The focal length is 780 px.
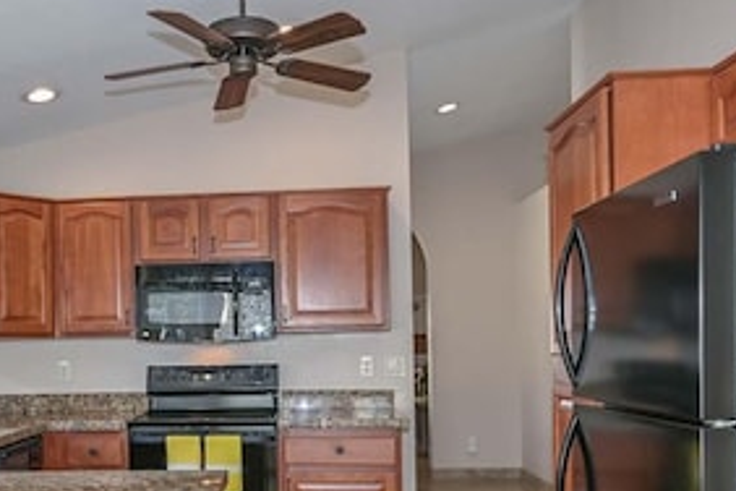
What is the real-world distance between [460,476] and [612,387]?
5.32 meters

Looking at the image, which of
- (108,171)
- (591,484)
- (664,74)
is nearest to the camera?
(591,484)

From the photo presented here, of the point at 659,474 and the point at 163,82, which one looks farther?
the point at 163,82

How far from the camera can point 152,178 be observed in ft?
15.0

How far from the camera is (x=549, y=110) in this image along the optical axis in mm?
6858

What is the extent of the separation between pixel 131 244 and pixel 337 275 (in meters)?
1.14

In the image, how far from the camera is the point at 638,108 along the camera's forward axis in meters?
2.80

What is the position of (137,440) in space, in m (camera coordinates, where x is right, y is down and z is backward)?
(-1.17, 0.99, -3.74)

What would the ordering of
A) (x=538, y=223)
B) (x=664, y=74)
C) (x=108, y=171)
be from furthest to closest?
1. (x=538, y=223)
2. (x=108, y=171)
3. (x=664, y=74)

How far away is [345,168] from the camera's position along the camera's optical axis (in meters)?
4.65

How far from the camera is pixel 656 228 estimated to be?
6.28ft

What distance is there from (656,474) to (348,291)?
247 cm

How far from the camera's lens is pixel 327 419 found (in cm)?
405

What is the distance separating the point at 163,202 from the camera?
4.19 metres

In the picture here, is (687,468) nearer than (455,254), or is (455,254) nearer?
(687,468)

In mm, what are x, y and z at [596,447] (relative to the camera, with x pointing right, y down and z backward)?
(602, 556, -2191)

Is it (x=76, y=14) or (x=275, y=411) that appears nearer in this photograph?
(x=76, y=14)

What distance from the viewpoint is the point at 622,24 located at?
416cm

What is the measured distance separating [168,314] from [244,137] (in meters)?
1.18

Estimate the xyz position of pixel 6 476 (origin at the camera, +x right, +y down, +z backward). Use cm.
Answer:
(-96, 61, -188)

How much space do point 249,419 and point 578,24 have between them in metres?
2.85

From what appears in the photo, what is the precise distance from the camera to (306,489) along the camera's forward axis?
376 centimetres

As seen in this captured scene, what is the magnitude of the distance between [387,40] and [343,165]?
0.71 metres
